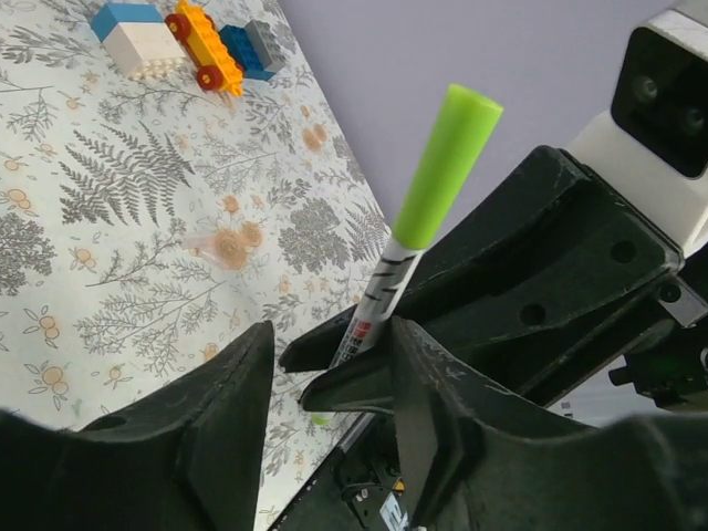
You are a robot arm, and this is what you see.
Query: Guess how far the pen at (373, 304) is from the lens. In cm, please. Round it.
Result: Close to 14 centimeters.
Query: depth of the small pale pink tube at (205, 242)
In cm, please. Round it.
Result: The camera is 46 centimeters from the small pale pink tube at (205, 242).
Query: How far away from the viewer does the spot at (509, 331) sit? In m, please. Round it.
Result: Somewhere near 0.15 meters.
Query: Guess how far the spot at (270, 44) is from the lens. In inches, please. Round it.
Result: 25 inches, roughly.
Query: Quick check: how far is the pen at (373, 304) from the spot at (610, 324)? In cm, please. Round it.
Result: About 9 centimeters, straight-line.
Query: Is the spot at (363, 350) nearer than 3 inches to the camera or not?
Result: no
